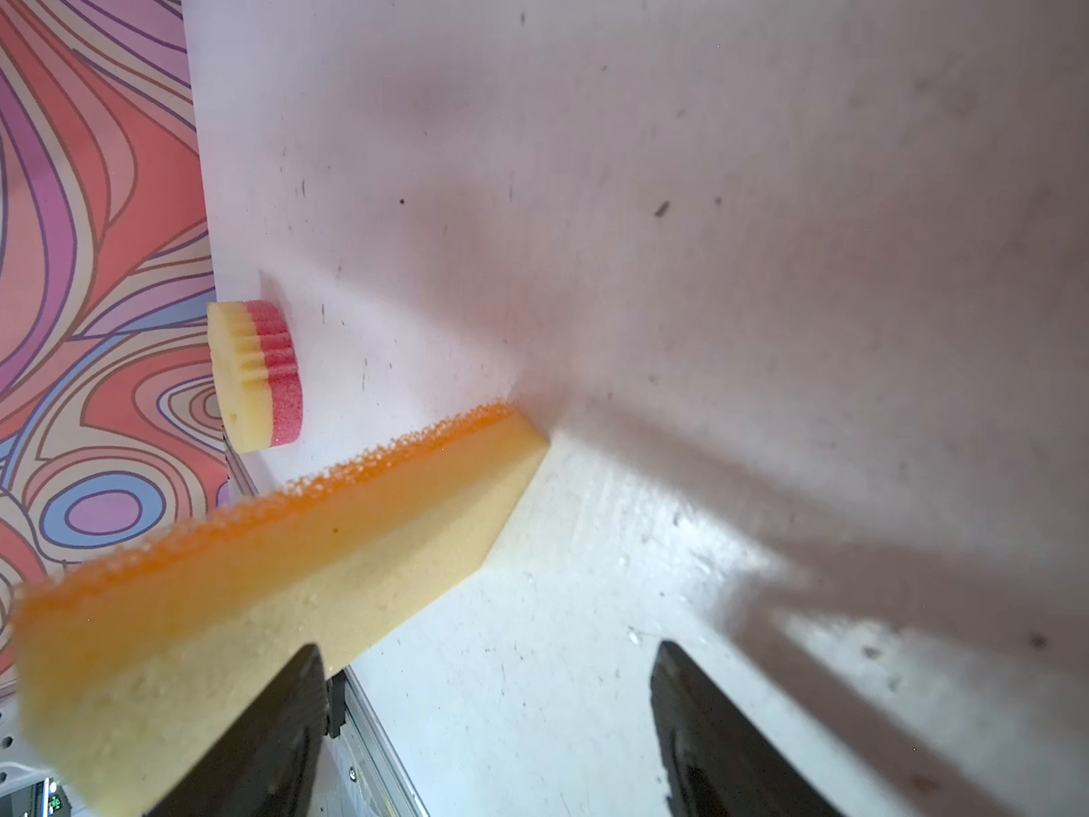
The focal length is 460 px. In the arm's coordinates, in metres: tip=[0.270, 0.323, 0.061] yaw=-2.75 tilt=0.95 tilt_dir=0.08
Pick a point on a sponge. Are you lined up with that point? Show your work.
Sponge: pixel (277, 566)
Spot straight below the gripper: (616, 583)
Gap right in the picture ≈ -0.027 m
Gap up in the picture ≈ 0.020 m
Picture right, in the arm's axes = (cos(yaw), sin(yaw)) = (cos(-2.75), sin(-2.75)) = (-0.924, -0.382)
Picture up, in the arm's axes = (-sin(yaw), cos(yaw)) = (0.382, -0.924)
Move = gap right × picture right + gap up × picture up = -0.027 × (-0.924, -0.382) + 0.020 × (0.382, -0.924) = (0.033, -0.008) m
New position = tip + move = (0.270, 0.323) + (0.033, -0.008) = (0.303, 0.315) m
Distance to move = √(0.033² + (-0.008)²) = 0.034 m
Lined up (within 0.02 m)? 0.034 ≥ 0.02, so no
